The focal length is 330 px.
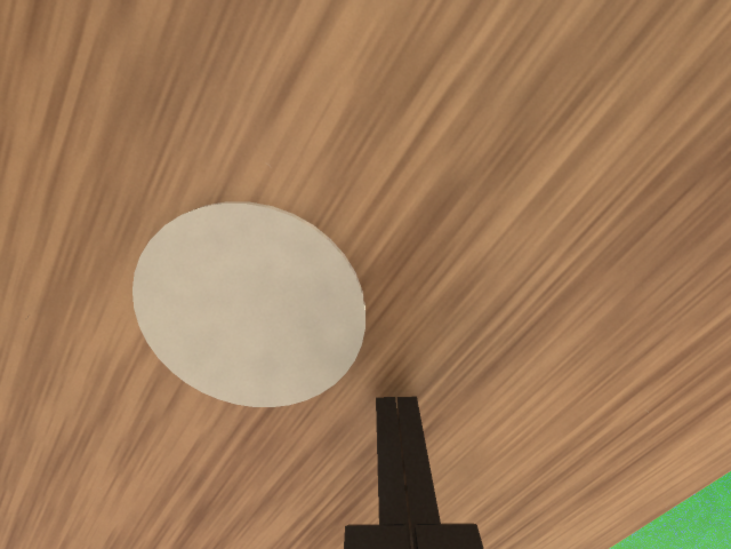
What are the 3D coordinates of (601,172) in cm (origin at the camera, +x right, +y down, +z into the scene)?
(9.0, -3.9, 12.8)

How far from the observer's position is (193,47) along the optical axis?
113 mm

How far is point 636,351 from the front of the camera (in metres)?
0.159

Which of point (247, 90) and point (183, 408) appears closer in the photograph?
point (247, 90)

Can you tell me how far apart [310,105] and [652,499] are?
11.19 inches

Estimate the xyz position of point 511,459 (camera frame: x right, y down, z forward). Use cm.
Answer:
(8.2, 10.4, 18.7)

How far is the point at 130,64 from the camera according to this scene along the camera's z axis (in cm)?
11.5

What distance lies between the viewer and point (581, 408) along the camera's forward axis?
173 millimetres

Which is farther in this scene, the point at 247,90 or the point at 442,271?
the point at 442,271

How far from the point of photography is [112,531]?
8.44 inches

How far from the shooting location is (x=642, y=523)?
20.8 centimetres

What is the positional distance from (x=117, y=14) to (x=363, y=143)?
0.090 meters

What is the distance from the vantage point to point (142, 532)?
21.5cm

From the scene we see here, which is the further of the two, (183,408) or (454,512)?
(454,512)

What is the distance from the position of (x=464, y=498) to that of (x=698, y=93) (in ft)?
0.728

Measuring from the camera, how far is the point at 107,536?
0.711 feet

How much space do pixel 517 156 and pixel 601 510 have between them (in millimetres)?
222
